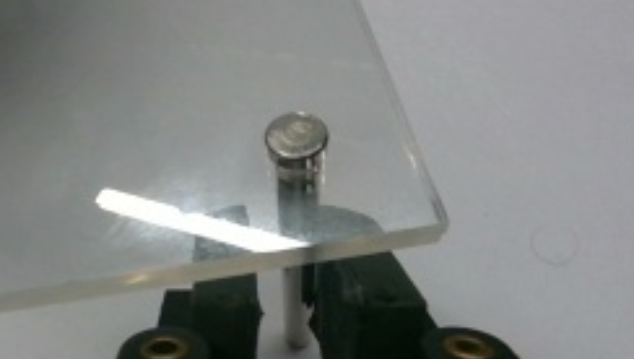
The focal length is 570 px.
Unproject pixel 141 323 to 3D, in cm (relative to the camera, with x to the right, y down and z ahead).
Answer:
(-4.0, 3.3, 12.4)

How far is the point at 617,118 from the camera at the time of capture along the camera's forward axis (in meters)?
0.201

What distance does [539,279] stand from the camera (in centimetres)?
15.2

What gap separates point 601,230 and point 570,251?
0.54 inches

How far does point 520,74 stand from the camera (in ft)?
0.682

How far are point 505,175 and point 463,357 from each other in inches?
4.48

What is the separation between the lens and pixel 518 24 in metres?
0.228

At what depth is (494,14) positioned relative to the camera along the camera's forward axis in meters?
0.231

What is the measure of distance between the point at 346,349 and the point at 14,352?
8.1 cm

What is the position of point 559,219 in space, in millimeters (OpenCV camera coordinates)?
(66, 12, 167)

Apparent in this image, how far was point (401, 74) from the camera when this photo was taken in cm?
19.8

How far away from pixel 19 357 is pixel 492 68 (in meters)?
0.173

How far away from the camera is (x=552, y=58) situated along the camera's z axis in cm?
21.7

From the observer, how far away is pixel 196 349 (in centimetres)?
6.6
